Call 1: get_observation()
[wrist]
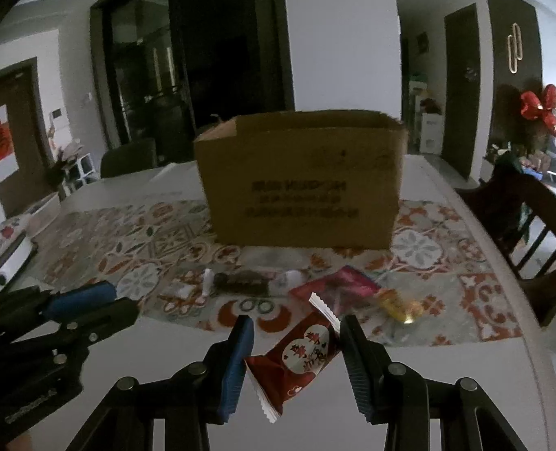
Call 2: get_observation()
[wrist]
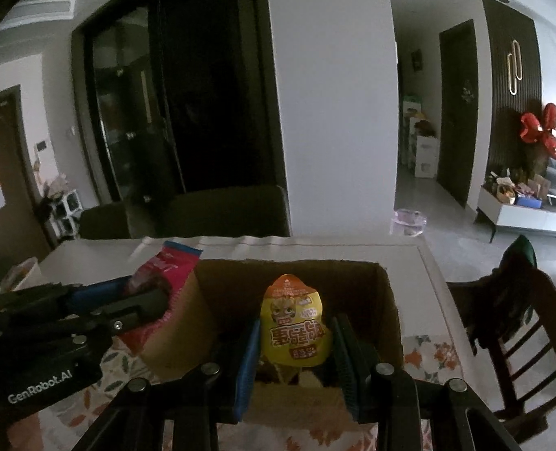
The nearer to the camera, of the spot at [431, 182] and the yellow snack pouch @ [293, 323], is the yellow snack pouch @ [293, 323].
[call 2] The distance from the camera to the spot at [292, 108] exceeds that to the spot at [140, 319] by 105.1 centimetres.
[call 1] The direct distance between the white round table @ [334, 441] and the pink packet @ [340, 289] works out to 13.8 centimetres.
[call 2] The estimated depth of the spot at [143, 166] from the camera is 163.1 centimetres.
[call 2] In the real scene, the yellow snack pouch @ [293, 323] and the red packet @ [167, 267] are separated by 8.9 centimetres, point to point.
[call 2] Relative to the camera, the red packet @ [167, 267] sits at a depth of 14.5 centimetres.
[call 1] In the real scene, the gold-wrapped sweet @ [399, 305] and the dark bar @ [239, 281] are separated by 16.2 centimetres, point to point.
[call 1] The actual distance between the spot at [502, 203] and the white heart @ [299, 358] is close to 63.5 centimetres.
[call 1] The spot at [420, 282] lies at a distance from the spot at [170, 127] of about 190.4 centimetres.
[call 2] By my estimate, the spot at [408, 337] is 31.8 centimetres from the camera.
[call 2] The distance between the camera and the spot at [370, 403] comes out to 5.7 centimetres.
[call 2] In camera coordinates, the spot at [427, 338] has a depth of 30.5 centimetres.
